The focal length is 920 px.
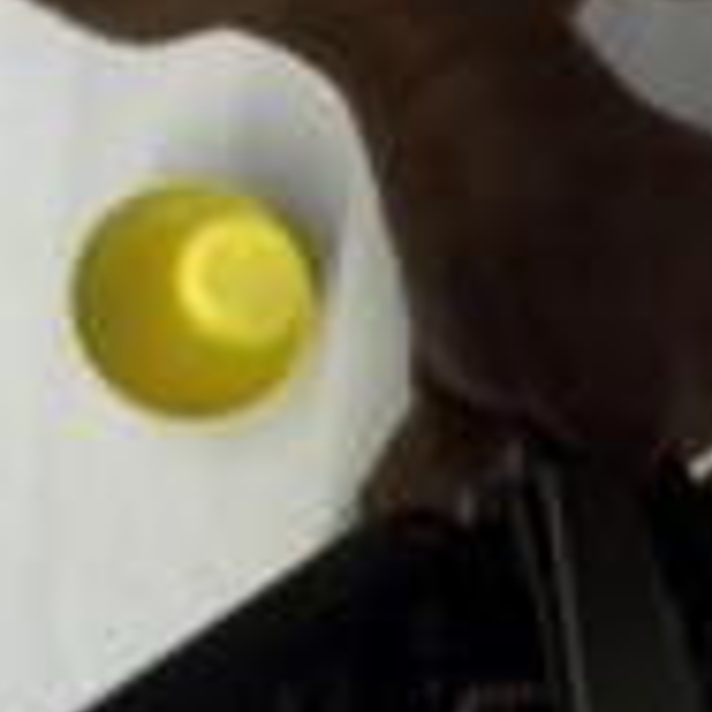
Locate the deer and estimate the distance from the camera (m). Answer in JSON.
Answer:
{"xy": [564, 193], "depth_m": 0.132}

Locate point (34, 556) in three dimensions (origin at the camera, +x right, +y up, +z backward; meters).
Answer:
(-0.136, -0.085, -0.400)

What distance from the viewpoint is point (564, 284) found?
0.132 m

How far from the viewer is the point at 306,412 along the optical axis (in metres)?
0.378

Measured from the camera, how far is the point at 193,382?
0.339m

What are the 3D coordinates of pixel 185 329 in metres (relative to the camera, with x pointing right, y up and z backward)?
(-0.067, 0.011, -0.369)

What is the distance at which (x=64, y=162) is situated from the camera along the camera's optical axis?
37.1cm

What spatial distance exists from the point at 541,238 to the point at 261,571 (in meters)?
0.288

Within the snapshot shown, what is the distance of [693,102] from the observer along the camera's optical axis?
344 mm

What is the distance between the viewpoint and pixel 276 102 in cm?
35.9

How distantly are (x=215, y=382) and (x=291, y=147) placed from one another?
0.319ft

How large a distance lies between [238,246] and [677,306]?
0.258 meters

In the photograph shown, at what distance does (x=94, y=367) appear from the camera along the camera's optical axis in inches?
12.04

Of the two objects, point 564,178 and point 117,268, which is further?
point 117,268

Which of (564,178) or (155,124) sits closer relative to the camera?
(564,178)

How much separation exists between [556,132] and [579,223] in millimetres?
14

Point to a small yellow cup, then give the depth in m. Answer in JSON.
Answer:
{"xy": [193, 306], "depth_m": 0.373}

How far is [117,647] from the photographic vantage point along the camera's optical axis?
40.3cm
